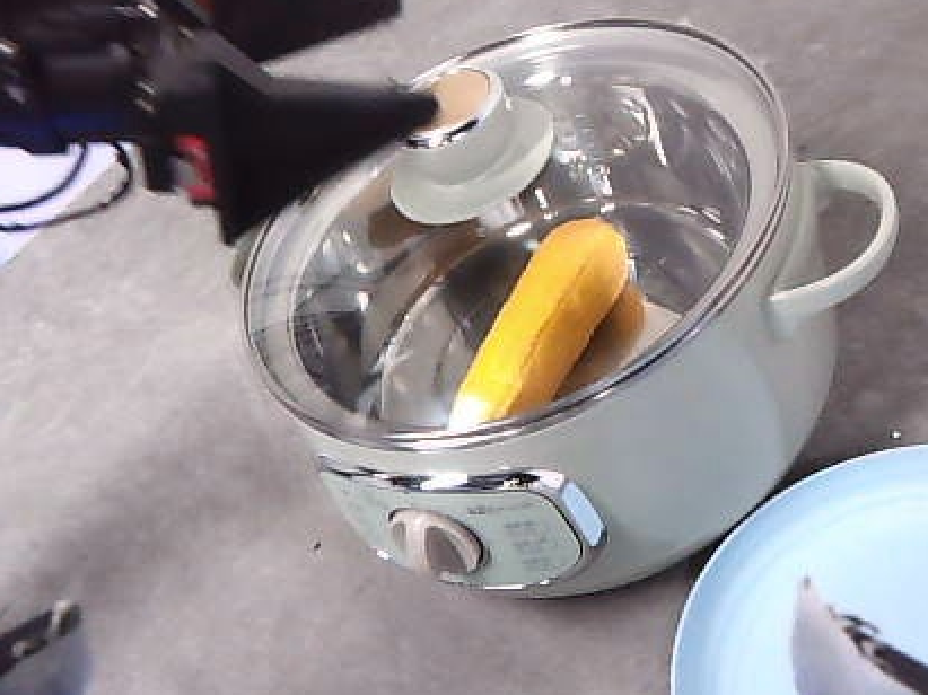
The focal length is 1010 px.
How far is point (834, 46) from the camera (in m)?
0.62
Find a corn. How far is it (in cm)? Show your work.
Position in the image: (574, 278)
Opposite edges: (502, 308), (579, 356)
Apparent size = √((579 − 502)² + (356 − 308)²) = 91 px
Real size ≈ 4.1 cm
Depth = focal length × real size ÷ apparent size = 1010 × 4.1 ÷ 91 = 45.5 cm
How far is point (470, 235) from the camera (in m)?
0.52
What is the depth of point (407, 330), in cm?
51.7
